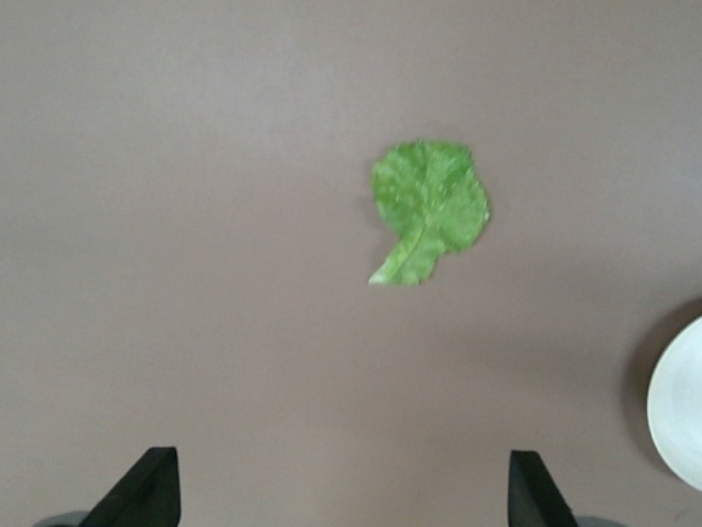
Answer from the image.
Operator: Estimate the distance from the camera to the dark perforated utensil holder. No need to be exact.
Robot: I can't tell, because I don't see any dark perforated utensil holder.
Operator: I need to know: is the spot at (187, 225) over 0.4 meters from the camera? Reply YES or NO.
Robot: YES.
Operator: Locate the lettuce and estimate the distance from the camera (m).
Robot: (429, 205), 0.59 meters
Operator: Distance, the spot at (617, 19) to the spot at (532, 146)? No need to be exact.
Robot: 0.15 meters.
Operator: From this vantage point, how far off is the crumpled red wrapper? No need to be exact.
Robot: I don't see the crumpled red wrapper anywhere in the frame.
